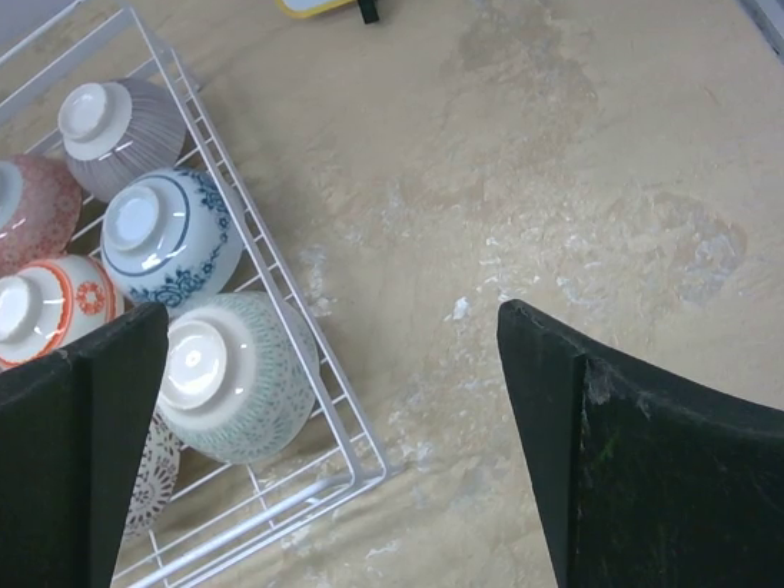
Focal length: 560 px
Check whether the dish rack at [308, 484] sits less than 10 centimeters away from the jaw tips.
no
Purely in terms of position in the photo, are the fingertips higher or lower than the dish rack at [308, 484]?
higher
